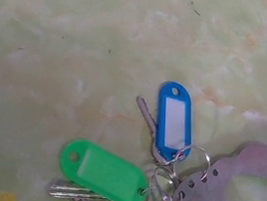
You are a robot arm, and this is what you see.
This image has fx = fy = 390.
How long is the green tag near (103, 172) in actual size? I need it in inches.
Answer: 1.9
Tell me how wide the green tag near (103, 172) is. I need it in inches.
Answer: 0.8
Of the green tag near (103, 172) and the blue tag near (173, 119), which is a longer way from the camera?
Answer: blue tag
